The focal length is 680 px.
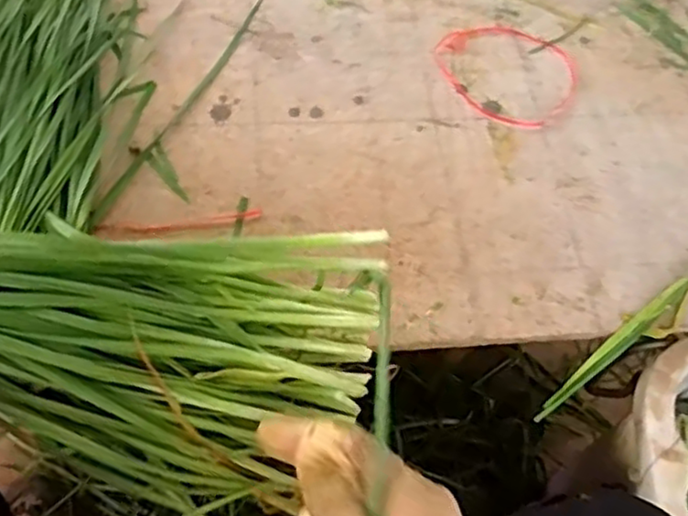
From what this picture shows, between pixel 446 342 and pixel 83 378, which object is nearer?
pixel 83 378

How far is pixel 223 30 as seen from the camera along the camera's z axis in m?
0.64

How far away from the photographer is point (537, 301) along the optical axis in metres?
0.52

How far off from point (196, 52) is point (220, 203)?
171mm

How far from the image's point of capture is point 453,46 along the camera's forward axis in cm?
64.3

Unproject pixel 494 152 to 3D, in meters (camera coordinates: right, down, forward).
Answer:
(0.129, -0.091, 0.584)

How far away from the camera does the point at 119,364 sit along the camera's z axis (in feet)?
1.06

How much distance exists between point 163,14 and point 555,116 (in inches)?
14.70

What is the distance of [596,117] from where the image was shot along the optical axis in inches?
24.14

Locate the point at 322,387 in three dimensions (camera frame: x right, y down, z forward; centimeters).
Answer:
(-1.0, 6.2, 32.7)

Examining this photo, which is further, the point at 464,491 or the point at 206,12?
the point at 464,491

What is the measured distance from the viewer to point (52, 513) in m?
0.73

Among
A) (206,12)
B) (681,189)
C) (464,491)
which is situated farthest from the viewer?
(464,491)

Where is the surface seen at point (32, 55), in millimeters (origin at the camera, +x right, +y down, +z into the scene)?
(-254, -165, 556)

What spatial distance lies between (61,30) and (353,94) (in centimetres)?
25.6

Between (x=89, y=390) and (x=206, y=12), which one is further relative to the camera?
(x=206, y=12)

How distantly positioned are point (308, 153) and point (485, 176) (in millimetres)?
149

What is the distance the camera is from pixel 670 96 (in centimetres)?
62.5

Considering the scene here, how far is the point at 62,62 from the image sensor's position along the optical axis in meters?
0.56

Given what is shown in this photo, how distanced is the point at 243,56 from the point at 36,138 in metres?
0.20

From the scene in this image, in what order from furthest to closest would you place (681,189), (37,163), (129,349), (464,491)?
1. (464,491)
2. (681,189)
3. (37,163)
4. (129,349)

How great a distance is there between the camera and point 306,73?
0.62 m

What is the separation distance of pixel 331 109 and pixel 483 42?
16.8cm
